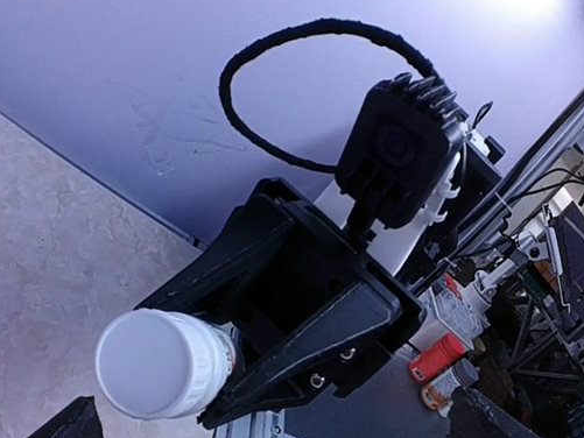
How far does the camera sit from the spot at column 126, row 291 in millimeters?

Close to 463 millimeters.

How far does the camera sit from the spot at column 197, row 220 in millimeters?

Close to 700 millimeters.

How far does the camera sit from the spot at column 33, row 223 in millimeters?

Close to 429 millimeters.

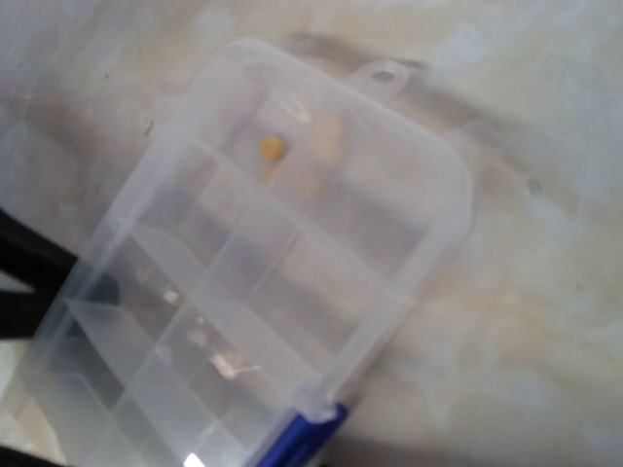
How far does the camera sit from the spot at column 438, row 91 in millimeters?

Close to 105 millimeters.

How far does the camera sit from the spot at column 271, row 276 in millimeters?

Close to 113 millimeters.

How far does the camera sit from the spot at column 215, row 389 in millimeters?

Close to 113 millimeters.

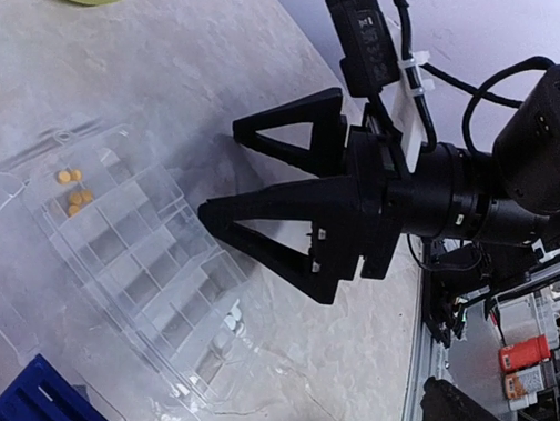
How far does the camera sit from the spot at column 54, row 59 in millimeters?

Close to 176 millimeters.

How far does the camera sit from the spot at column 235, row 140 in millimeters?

Close to 273 millimeters.

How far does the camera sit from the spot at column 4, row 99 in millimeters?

Close to 145 millimeters.

